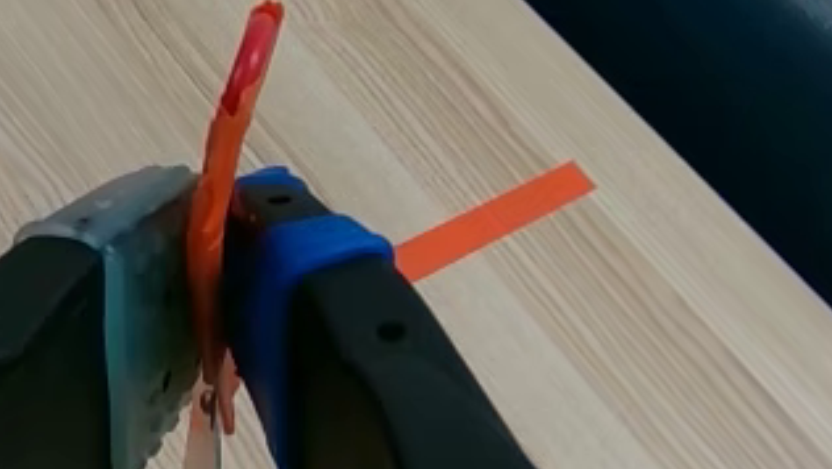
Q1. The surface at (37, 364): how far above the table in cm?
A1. 30 cm.

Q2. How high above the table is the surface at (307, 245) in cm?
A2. 29 cm.

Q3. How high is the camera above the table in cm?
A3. 38 cm.

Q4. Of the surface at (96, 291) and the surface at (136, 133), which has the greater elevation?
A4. The surface at (96, 291).

